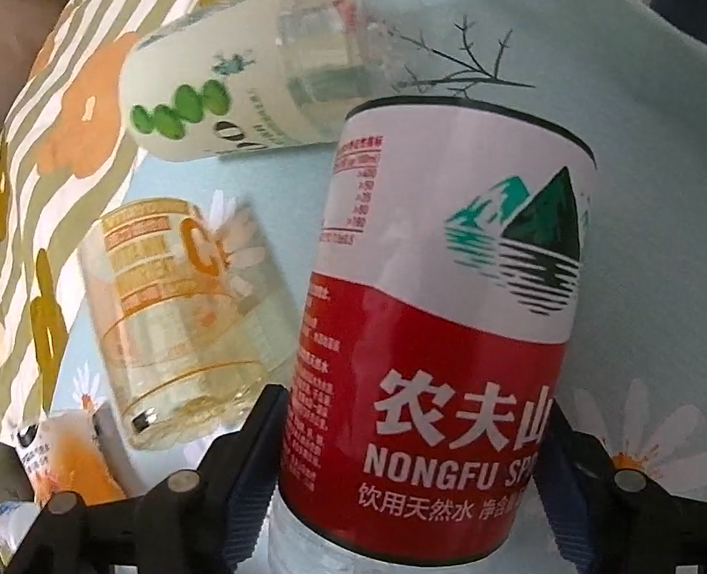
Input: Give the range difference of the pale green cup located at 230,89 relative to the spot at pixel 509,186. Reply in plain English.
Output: The pale green cup located at 230,89 sits deeper in the scene than the spot at pixel 509,186, by 5.2 centimeters.
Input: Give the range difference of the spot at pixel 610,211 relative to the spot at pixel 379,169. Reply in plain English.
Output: The spot at pixel 610,211 sits deeper in the scene than the spot at pixel 379,169, by 3.9 centimeters.
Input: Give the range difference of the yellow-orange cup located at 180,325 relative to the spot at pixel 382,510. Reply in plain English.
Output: The yellow-orange cup located at 180,325 sits deeper in the scene than the spot at pixel 382,510, by 6.5 centimeters.
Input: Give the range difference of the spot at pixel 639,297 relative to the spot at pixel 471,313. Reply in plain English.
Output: The spot at pixel 639,297 sits deeper in the scene than the spot at pixel 471,313, by 4.2 centimeters.
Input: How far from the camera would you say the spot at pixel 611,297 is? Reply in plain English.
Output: In this image, the depth of the spot at pixel 611,297 is roughly 12.1 centimeters.
